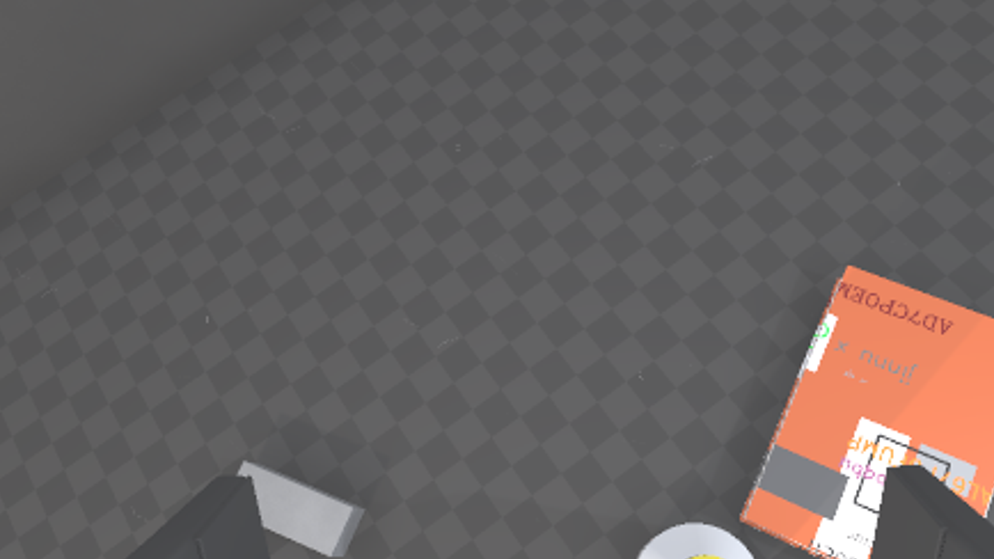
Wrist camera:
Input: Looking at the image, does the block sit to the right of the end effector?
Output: no
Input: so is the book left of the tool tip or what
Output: no
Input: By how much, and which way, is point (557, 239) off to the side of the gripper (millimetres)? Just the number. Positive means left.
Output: +4
